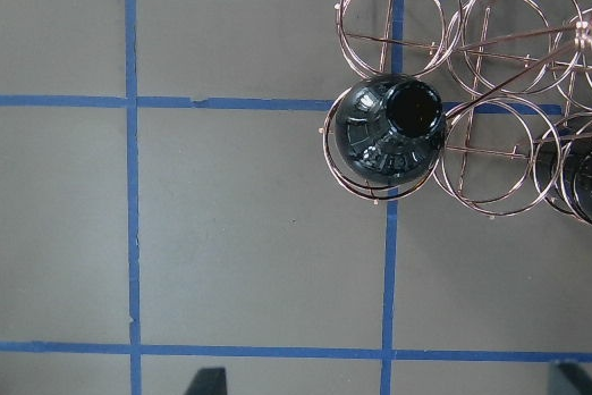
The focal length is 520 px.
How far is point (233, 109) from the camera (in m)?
0.485
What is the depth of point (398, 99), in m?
0.233
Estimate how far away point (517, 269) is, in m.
0.502
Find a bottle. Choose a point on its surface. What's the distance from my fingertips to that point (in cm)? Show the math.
Where the fingertips would meet: at (384, 375), depth ≈ 16.0 cm
Bottle: at (389, 118), depth ≈ 23.4 cm
Ahead = object depth - fingertip depth = 23.4 - 16.0 = 7.4 cm
Right of the fingertips ≈ 0.7 cm
Down from the fingertips ≈ -8.7 cm
Total distance = √(ahead² + right² + down²) = √(7.4² + 0.7² + (-8.7)²) = 11.4 cm
